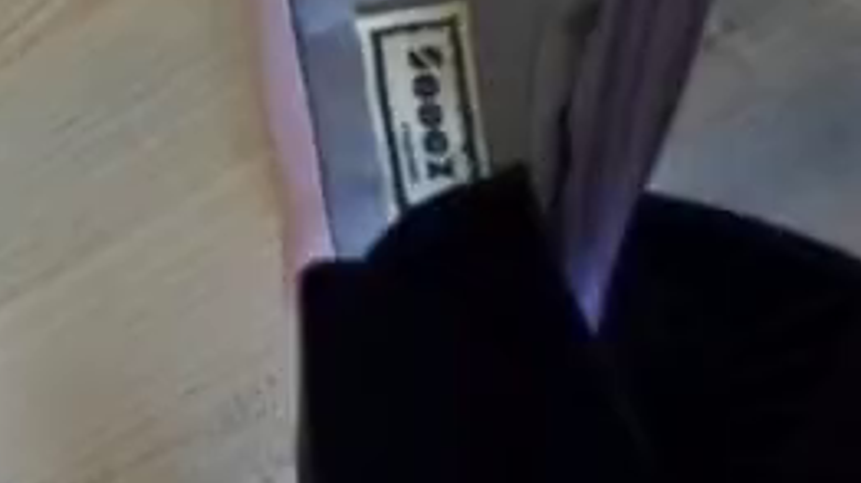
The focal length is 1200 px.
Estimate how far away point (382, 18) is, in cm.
21.4
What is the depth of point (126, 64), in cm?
26.7
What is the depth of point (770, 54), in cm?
25.7
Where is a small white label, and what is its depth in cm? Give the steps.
Pixel: (418, 41)
Opposite edges: (374, 114), (478, 99)
Apparent size = sqrt((478 - 374)^2 + (114 - 99)^2) = 105 px
Physical size: about 1.9 cm
Depth = focal length * physical size / apparent size = 1200 * 1.9 / 105 = 21.7 cm
